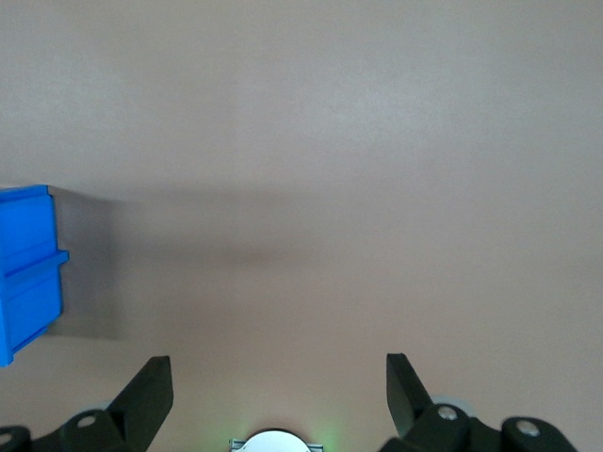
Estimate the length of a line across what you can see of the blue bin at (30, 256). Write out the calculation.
Actual span ≈ 25.1 cm
Opposite edges: (34, 185), (34, 338)
Span in pixels = 338 - 185 = 153 px
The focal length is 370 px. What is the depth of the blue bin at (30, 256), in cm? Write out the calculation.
Depth = focal length × actual span / span in pixels = 370 × 25.1 / 153 = 60.7 cm
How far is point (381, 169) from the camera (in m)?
0.603
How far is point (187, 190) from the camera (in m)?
0.617
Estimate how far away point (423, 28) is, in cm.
55.3
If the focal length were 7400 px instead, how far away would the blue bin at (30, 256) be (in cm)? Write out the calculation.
Depth = focal length × actual span / span in pixels = 7400 × 25.1 / 153 = 1214.0 cm
